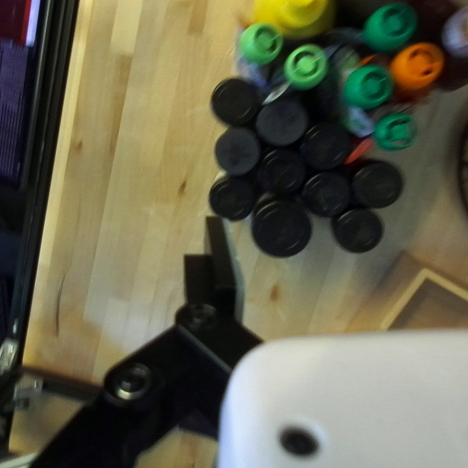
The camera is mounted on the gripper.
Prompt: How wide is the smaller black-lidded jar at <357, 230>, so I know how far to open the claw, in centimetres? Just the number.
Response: 4.4

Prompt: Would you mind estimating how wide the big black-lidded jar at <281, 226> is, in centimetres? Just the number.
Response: 5.5

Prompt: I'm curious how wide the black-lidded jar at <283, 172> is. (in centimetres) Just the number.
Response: 4.4

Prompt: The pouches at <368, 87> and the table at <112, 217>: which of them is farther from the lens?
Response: table

